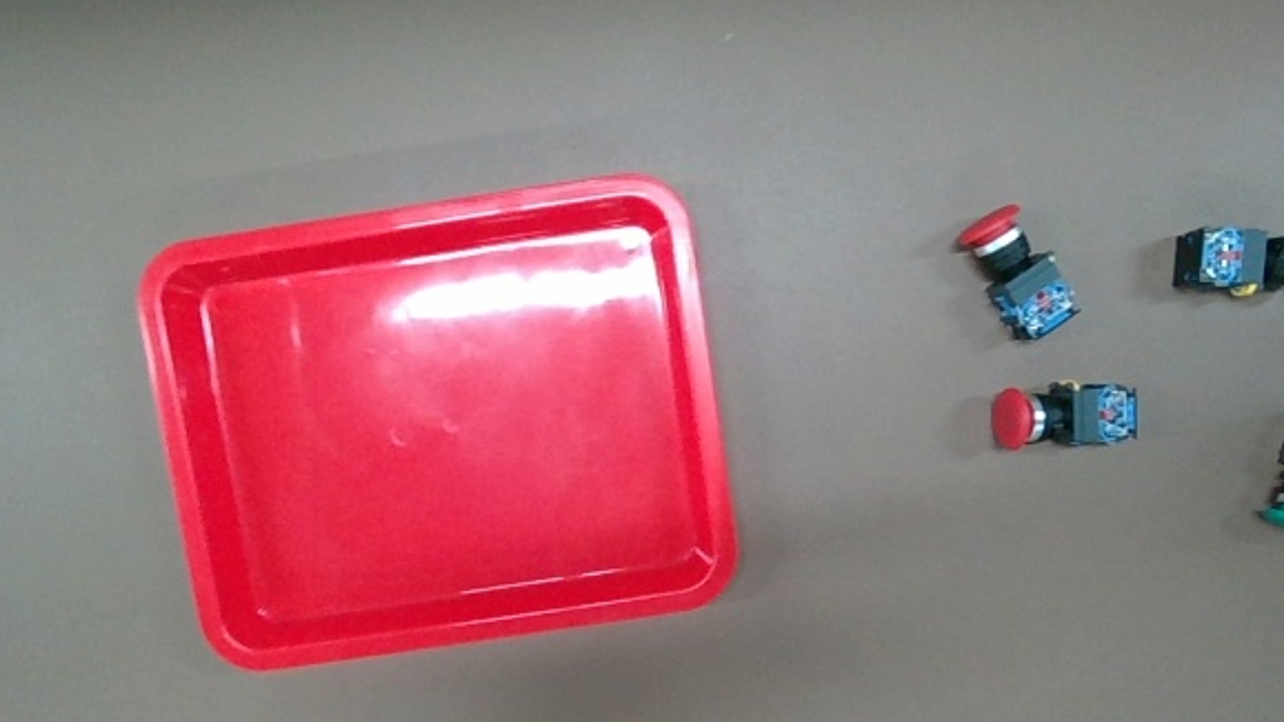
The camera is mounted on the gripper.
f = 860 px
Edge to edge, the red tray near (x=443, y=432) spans 0.329 m.
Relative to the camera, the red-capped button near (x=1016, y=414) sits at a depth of 0.519 m.
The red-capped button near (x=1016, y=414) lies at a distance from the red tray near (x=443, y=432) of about 0.352 m.
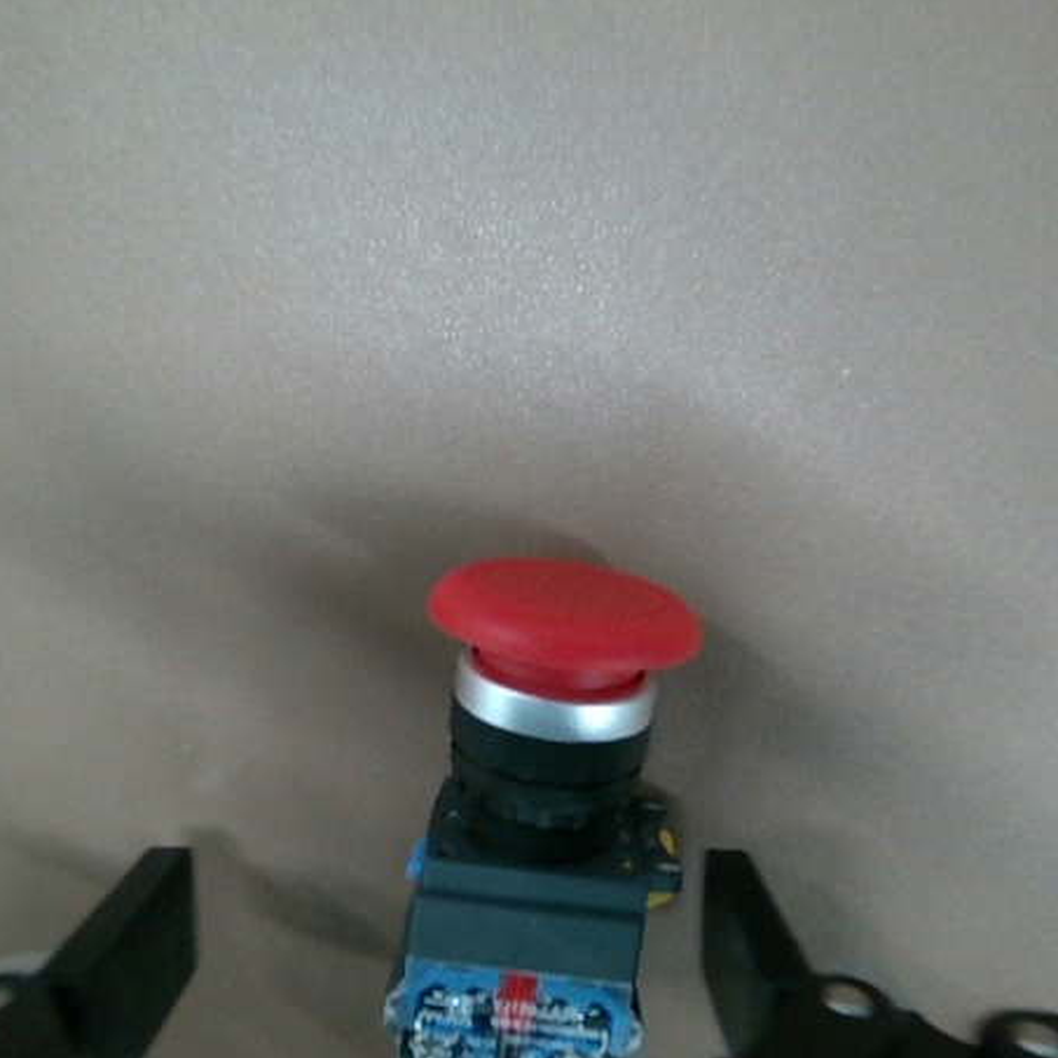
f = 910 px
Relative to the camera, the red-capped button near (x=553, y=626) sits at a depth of 0.121 m.
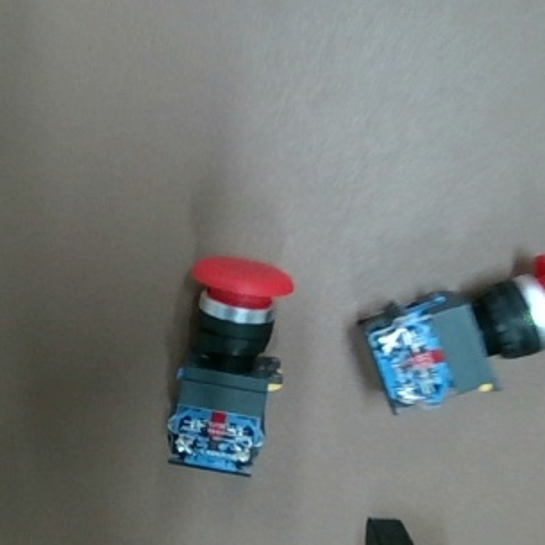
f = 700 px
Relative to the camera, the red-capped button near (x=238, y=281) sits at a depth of 0.244 m.
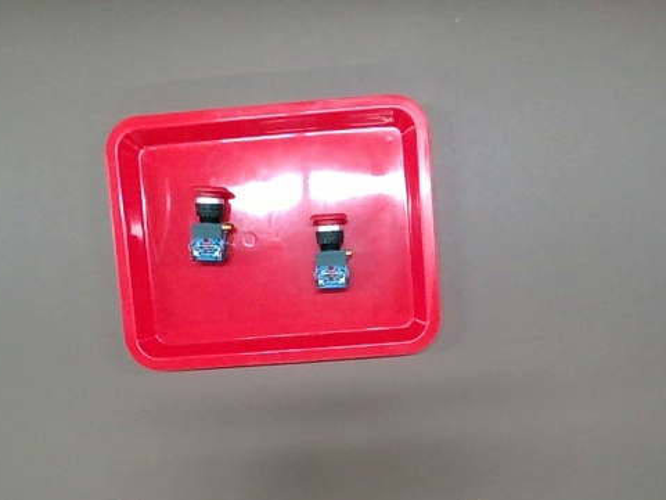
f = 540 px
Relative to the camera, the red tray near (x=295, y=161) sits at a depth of 0.572 m.
